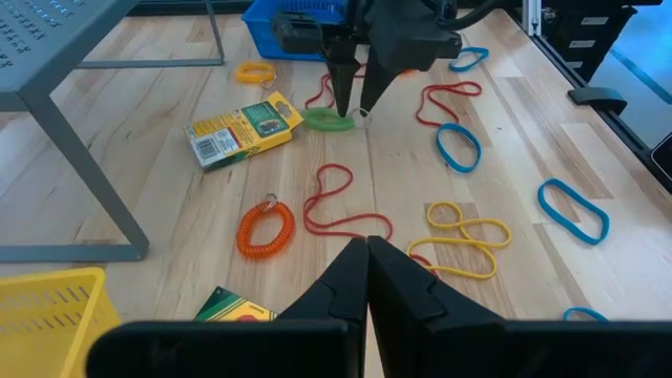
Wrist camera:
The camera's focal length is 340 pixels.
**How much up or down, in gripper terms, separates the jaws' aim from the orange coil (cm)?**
down 8.1

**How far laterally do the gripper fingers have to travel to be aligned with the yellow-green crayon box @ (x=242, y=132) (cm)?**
left 11.3

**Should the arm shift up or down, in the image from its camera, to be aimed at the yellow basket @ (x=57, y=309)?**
down

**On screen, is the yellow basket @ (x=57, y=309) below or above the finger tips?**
below

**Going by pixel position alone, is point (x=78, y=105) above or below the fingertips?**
above

